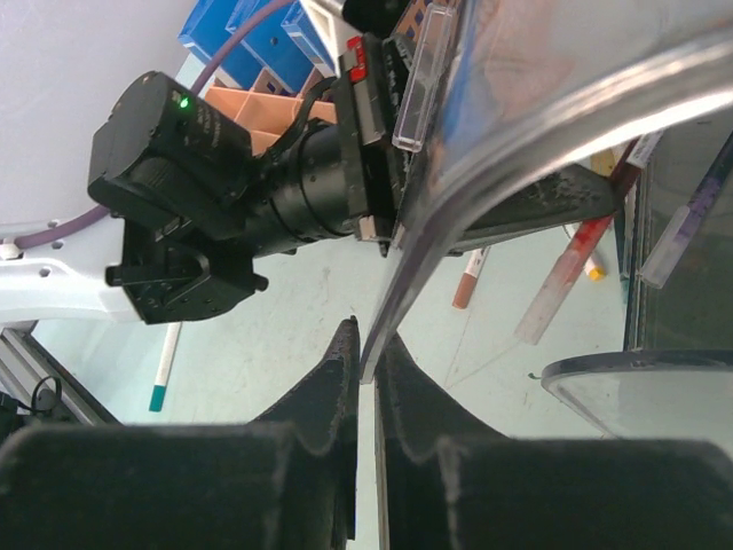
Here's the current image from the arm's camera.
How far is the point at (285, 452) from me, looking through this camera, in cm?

About 3.3 cm from the camera.

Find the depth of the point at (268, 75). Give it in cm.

About 55.8 cm from the camera.

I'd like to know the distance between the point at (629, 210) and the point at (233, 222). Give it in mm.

Close to 302 mm.

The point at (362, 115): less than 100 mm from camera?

No.

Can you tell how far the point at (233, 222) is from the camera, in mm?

That's 268 mm.

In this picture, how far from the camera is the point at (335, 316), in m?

Somewhere near 0.502 m.

